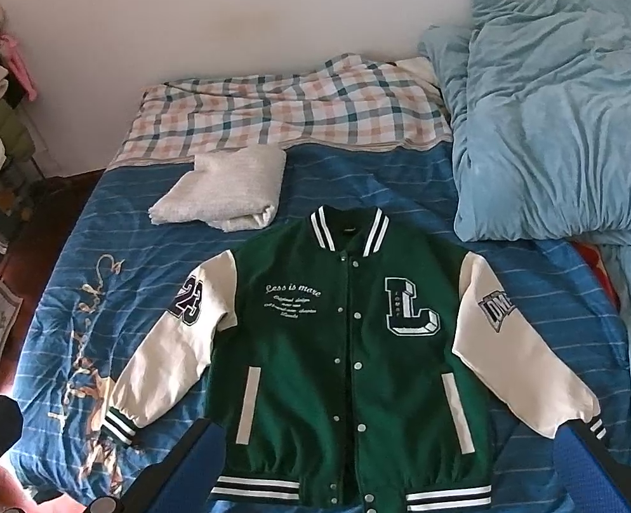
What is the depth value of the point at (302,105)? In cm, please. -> 116.6 cm from the camera.
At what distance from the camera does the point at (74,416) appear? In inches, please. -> Roughly 25.3 in.
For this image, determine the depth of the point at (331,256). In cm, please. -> 81.4 cm from the camera.
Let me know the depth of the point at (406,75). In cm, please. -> Approximately 113.4 cm.
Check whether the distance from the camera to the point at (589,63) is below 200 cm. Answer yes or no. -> Yes.
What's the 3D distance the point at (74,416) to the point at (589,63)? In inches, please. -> About 59.2 in, straight-line.
